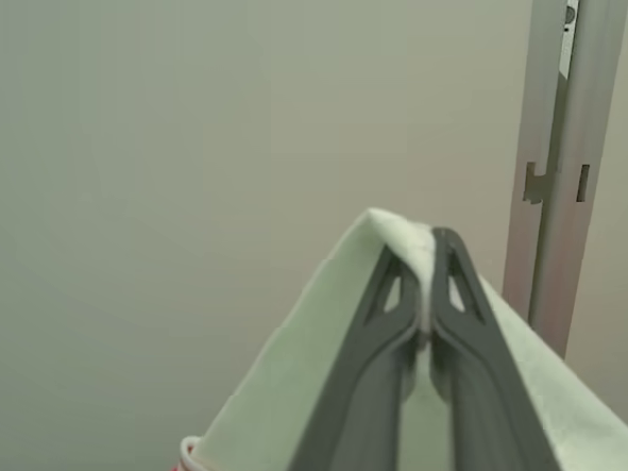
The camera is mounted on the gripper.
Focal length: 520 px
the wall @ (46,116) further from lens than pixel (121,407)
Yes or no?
no
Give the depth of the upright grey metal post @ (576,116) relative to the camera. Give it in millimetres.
~409 mm
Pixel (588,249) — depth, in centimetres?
~44.9 cm
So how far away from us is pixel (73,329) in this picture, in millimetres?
~466 mm
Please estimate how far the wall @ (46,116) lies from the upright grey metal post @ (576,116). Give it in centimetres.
~42.0 cm
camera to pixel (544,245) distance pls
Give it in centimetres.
~45.2 cm
